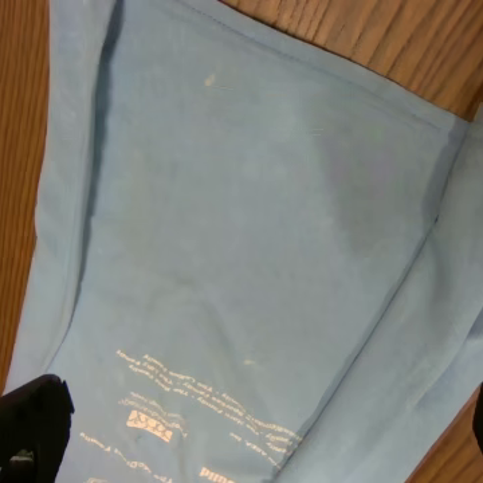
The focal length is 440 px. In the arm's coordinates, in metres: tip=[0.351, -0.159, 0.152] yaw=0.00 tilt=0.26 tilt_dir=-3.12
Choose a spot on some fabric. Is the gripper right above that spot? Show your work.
Fabric: pixel (325, 250)
Where the gripper would land: (349, 185)
Gap right in the picture: about -0.011 m
Gap up in the picture: about -0.040 m
Picture right, in the arm's axes = (cos(yaw), sin(yaw)) = (cos(0.00), sin(0.00)) = (1.000, 0.000)
Picture up, in the arm's axes = (-sin(yaw), cos(yaw)) = (0.000, 1.000)
Move = gap right * picture right + gap up * picture up = -0.011 * (1.000, 0.000) + (-0.040) * (0.000, 1.000) = (-0.011, -0.040) m
Goal = tip + move = (0.351, -0.159) + (-0.011, -0.040) = (0.340, -0.199) m
Distance to move = sqrt((-0.011)^2 + (-0.040)^2) = 0.041 m
Lined up (within 0.02 m)? 0.041 >= 0.02, so no
